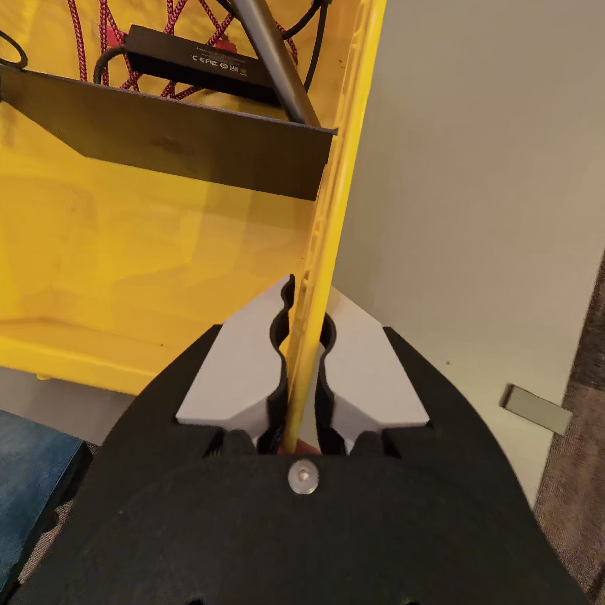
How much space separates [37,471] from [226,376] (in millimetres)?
400

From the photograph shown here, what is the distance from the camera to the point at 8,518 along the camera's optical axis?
0.899 feet

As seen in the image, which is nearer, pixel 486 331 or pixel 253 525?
pixel 253 525

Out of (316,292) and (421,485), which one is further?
(316,292)

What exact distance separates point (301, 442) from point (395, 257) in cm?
14.8

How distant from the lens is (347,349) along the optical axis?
3.33 inches

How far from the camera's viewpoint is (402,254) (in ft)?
0.632

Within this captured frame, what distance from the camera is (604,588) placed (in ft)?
2.680

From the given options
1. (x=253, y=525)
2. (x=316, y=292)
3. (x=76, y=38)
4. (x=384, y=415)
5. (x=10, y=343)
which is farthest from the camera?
(x=76, y=38)

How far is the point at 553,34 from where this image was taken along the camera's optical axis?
200 millimetres

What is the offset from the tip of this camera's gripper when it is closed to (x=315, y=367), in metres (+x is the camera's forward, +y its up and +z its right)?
(0.034, -0.063, 0.009)

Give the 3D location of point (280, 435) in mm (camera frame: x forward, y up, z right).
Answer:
(100, -53, -9)

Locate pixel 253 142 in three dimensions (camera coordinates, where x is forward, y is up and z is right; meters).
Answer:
(0.134, 0.085, -0.026)

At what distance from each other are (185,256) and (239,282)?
4.4 cm

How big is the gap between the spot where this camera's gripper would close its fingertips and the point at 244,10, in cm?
12.2

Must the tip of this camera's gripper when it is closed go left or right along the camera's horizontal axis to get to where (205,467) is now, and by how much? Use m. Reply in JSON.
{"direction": "left", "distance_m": 0.020}

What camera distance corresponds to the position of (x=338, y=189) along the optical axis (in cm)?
9.5

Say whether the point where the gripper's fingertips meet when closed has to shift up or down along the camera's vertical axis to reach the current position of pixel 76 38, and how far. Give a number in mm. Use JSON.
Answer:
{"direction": "up", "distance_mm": 157}

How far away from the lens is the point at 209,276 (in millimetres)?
189

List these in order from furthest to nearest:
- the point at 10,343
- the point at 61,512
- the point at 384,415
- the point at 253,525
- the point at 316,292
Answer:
the point at 61,512
the point at 10,343
the point at 316,292
the point at 384,415
the point at 253,525

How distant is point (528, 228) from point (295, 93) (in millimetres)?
193

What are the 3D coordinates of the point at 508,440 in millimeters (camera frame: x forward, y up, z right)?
(183, -99, 148)

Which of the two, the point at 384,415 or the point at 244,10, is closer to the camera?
the point at 384,415

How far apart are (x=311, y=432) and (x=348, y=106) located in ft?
0.634

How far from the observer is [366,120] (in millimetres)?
199

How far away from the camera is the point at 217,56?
0.159 m

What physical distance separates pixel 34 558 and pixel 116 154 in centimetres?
126.6
